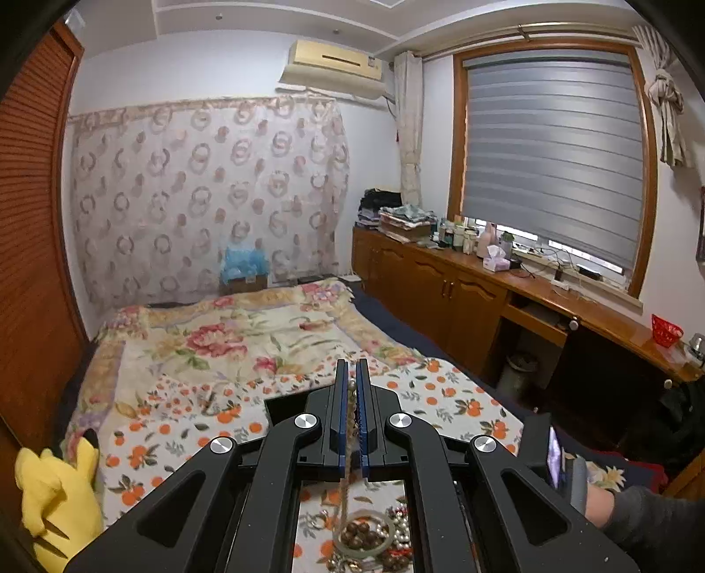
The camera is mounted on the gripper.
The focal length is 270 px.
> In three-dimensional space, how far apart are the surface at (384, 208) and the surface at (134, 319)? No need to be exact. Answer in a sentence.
The surface at (134, 319) lies at a distance from the surface at (384, 208) of about 72 in.
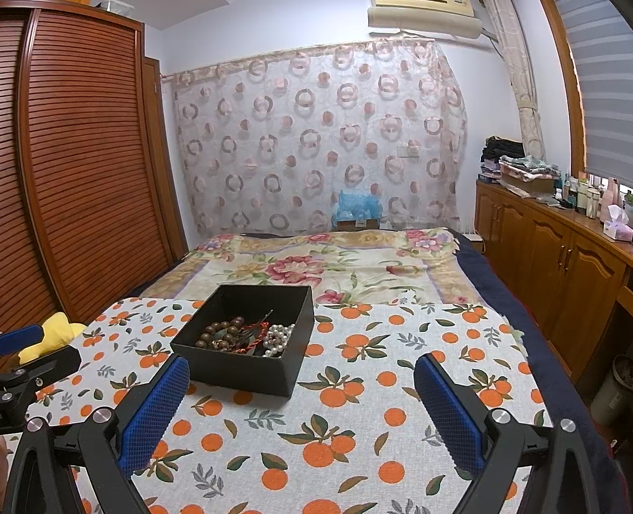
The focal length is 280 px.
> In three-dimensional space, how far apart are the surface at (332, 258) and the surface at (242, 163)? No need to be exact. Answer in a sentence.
The surface at (242, 163) lies at a distance from the surface at (332, 258) of about 51 in.
